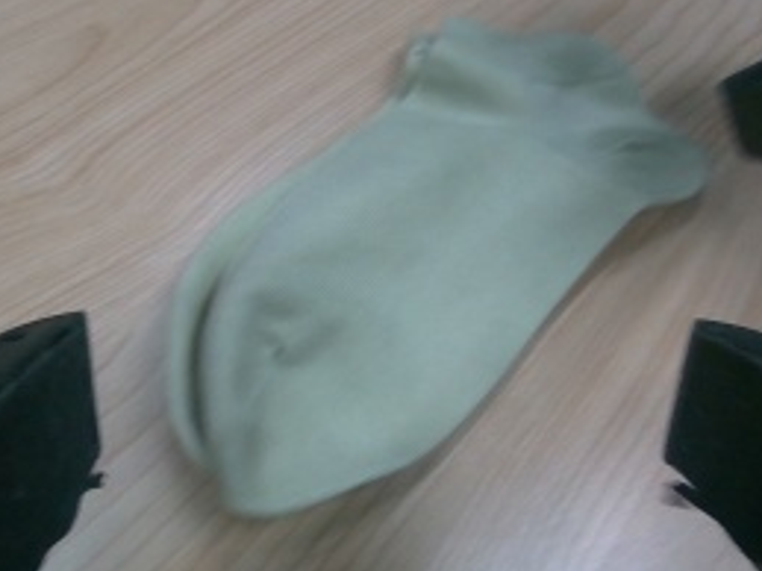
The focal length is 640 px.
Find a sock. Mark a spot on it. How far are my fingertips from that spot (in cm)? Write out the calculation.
Where the fingertips would meet: pixel (378, 366), depth ≈ 11.4 cm
Sock: pixel (404, 281), depth ≈ 17.2 cm
Ahead = object depth - fingertip depth = 17.2 - 11.4 = 5.8 cm
Right of the fingertips ≈ 1.2 cm
Down from the fingertips ≈ -1.9 cm
Straight-line distance = √(ahead² + right² + down²) = √(5.8² + 1.2² + (-1.9)²) = 6.2 cm
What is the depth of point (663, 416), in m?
0.169
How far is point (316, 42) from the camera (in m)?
0.224
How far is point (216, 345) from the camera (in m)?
0.141
